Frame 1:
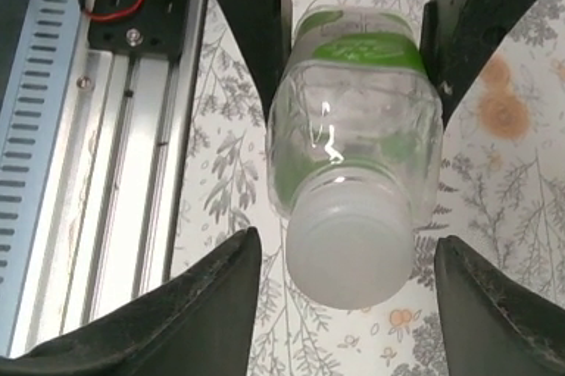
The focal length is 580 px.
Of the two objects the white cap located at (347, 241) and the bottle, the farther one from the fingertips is the bottle.
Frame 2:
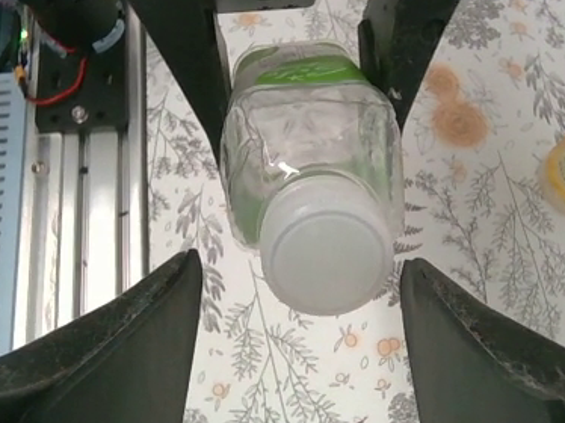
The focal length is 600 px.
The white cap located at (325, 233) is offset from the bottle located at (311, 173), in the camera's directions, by 0.1 inches right, 0.6 inches down and 0.8 inches back.
